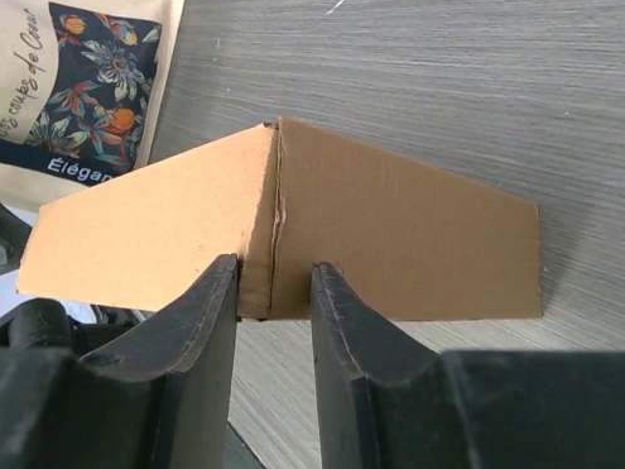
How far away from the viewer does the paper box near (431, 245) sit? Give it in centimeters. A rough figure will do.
roughly 19 cm
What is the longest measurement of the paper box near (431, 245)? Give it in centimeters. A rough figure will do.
roughly 30 cm
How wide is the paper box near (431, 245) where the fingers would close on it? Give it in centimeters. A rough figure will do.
roughly 6 cm
